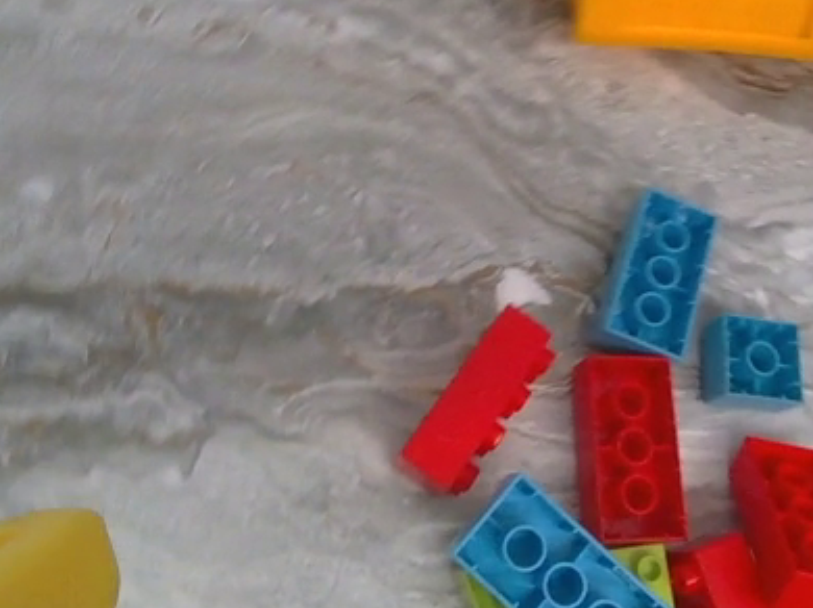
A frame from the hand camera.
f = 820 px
What does the arm have to do, in the gripper's frame, to bring its fingertips to the small blue brick located at [540, 563]?
right: 0.008 m, then down: 0.119 m, then forward: 0.113 m

